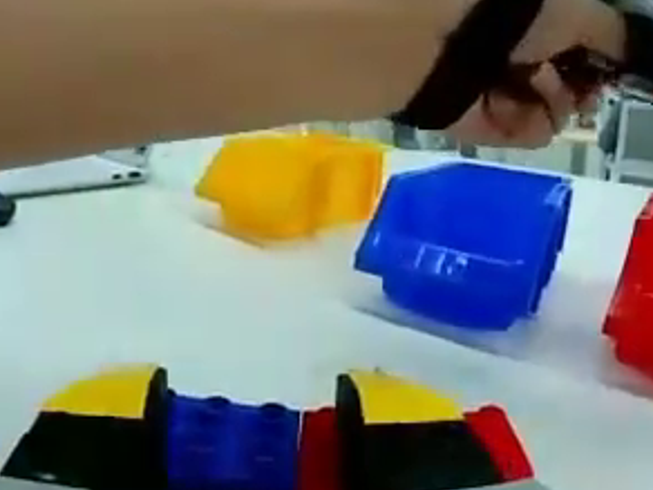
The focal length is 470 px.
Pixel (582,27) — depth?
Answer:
15.6 cm
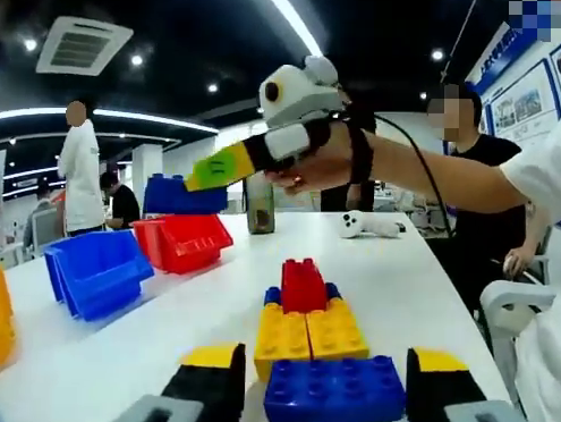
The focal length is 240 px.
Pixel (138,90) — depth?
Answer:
307.6 cm
